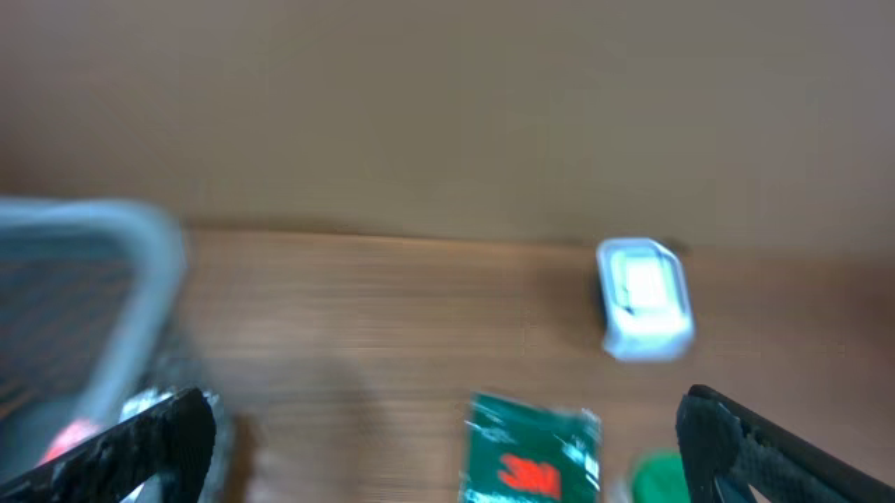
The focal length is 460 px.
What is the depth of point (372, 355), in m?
0.55
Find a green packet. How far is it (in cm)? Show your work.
Position in the image: (533, 460)
Edges: (469, 448), (597, 452)
Size in pixels = √((597 − 469)² + (452 − 448)²) = 128 px
Physical size ≈ 14.1 cm
Distance = focal length × physical size / size in pixels = 460 × 14.1 / 128 = 50.7 cm
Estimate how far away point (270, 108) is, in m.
0.51
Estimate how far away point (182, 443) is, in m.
0.08
